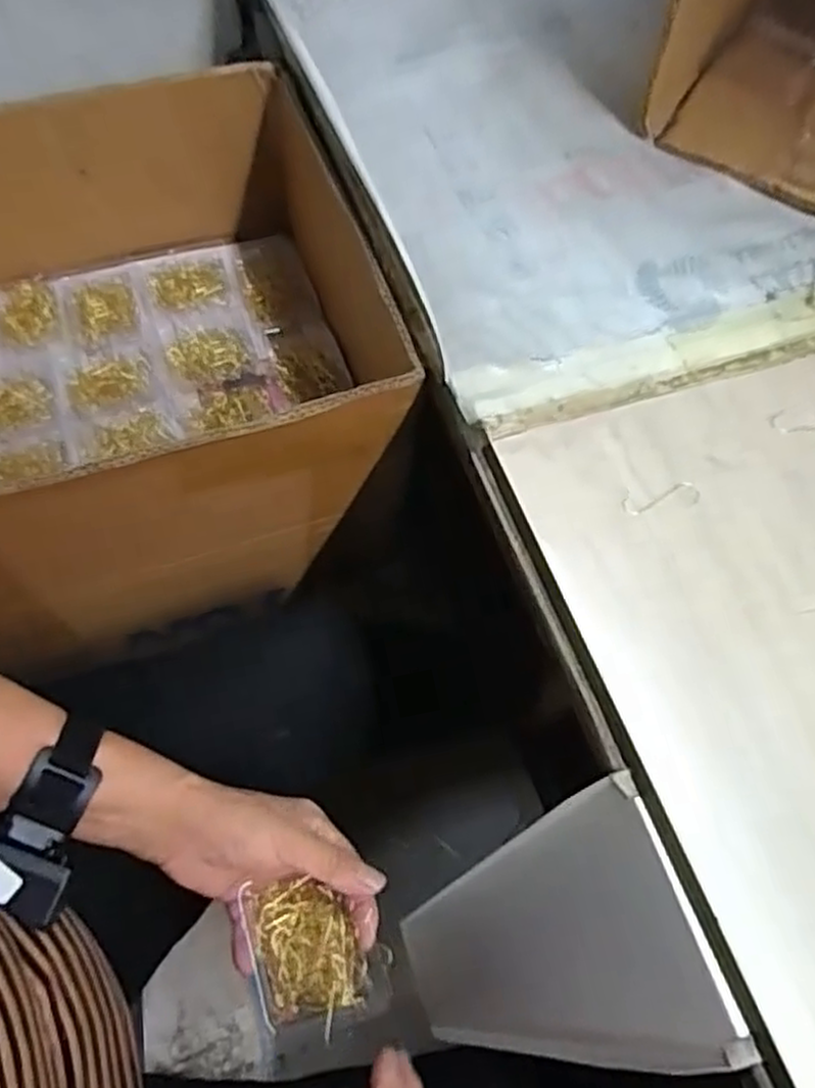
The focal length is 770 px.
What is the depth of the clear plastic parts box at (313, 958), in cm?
42.9
